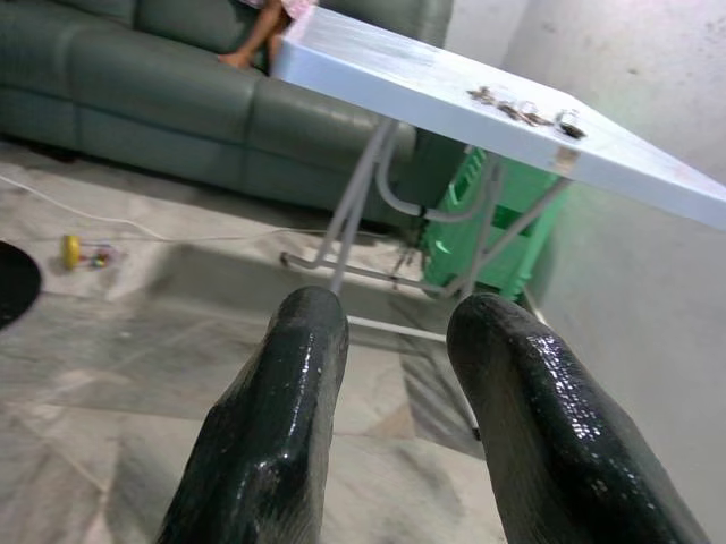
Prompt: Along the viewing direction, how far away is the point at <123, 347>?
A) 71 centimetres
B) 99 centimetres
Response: B

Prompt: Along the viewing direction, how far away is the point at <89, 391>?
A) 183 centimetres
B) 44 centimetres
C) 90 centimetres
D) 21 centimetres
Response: C

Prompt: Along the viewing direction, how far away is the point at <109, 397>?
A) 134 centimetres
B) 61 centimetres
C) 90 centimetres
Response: C

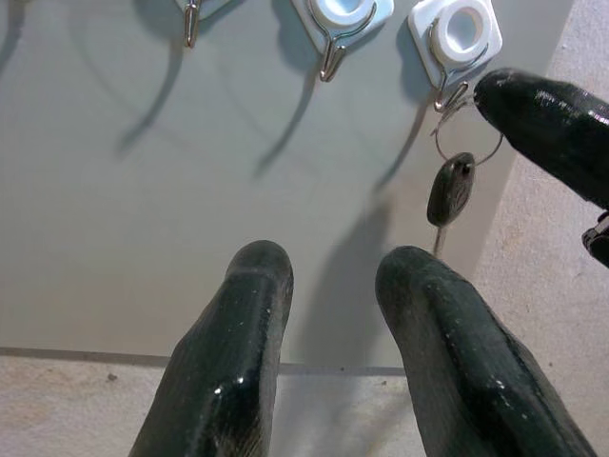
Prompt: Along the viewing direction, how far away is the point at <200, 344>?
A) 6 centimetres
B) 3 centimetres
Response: A

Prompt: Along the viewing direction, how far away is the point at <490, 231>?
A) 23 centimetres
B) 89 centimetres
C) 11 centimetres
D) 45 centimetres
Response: A

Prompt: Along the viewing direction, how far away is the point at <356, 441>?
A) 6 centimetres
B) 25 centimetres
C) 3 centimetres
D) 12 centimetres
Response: B

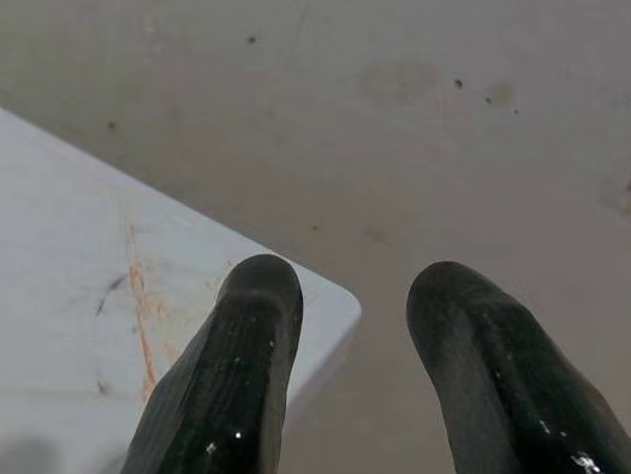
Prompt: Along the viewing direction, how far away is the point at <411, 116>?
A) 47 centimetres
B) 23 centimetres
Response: A

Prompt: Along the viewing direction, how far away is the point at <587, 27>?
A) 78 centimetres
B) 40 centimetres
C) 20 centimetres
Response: B

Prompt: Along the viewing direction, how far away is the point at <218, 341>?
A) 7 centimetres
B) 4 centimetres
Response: A

